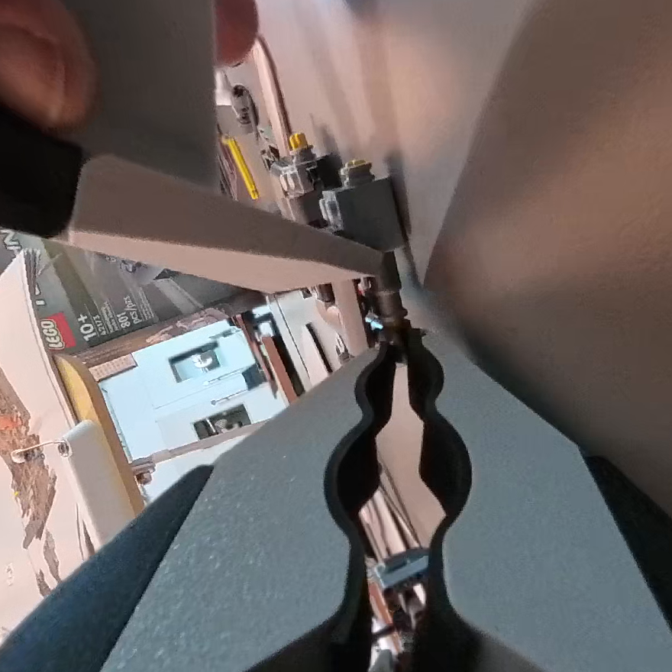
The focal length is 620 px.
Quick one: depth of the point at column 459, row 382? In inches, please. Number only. 4.3
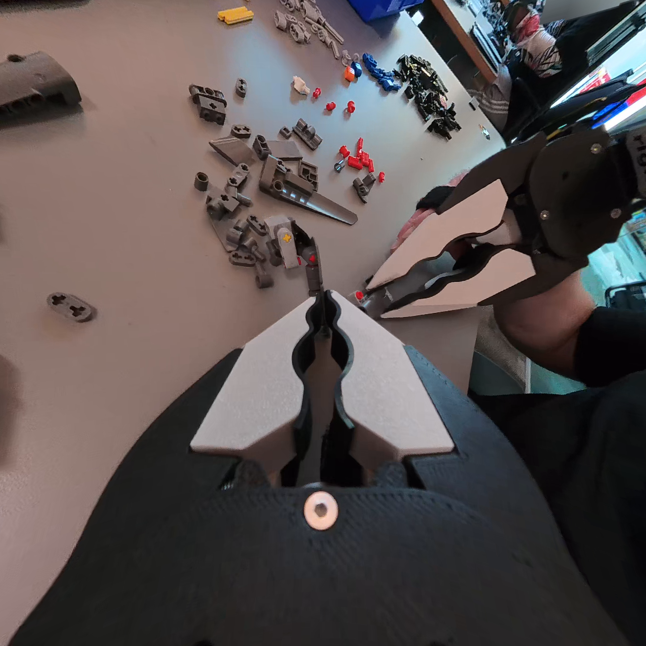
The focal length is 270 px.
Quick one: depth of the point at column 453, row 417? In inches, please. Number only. 2.8
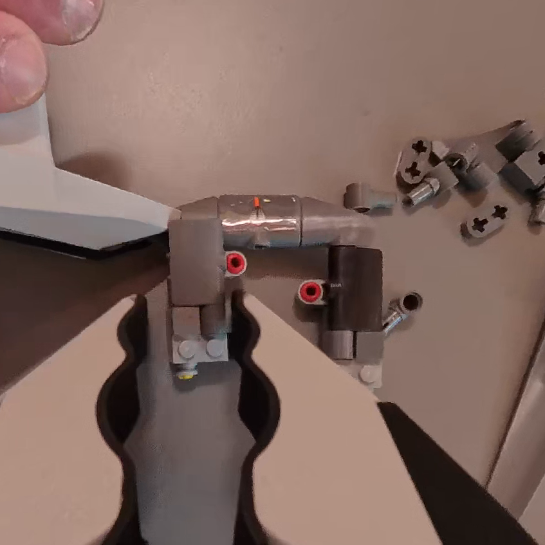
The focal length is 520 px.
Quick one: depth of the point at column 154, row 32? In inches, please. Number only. 6.9
